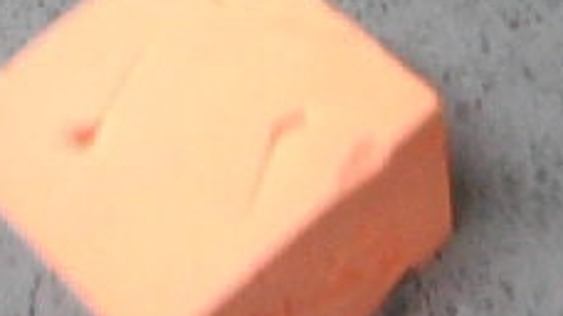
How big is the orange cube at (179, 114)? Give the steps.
Real size ≈ 7.8 cm
Edge pixels: (77, 7), (369, 312)
Size in pixels = sqrt((369 - 77)^2 + (312 - 7)^2) = 422 px
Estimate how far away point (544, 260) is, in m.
0.241
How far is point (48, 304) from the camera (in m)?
0.250
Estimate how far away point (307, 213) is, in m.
0.186
